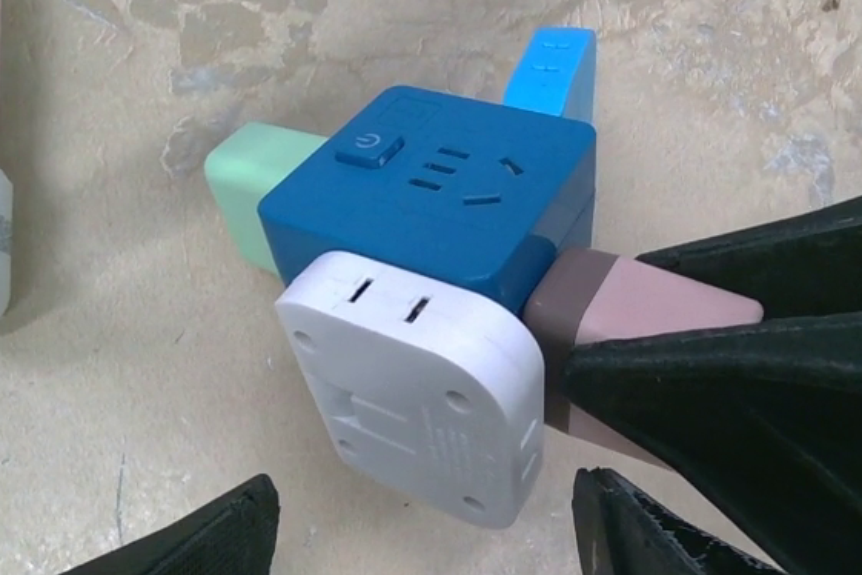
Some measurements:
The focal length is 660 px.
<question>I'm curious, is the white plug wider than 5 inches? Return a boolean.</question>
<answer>False</answer>
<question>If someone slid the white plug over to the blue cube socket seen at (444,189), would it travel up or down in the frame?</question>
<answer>Up</answer>
